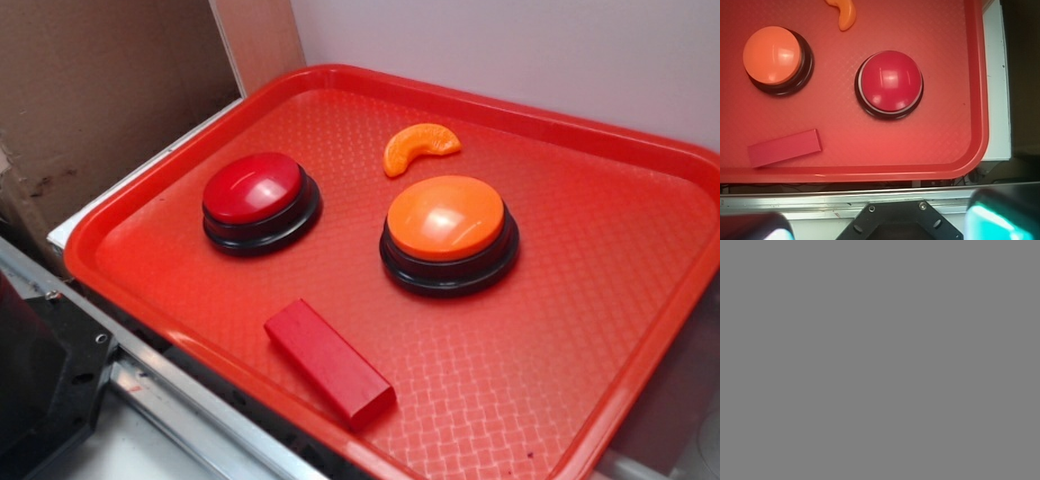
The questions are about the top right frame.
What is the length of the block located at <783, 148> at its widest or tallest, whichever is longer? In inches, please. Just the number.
3.6
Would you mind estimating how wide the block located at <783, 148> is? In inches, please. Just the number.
1.1
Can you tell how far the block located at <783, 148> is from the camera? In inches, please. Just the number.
11.0
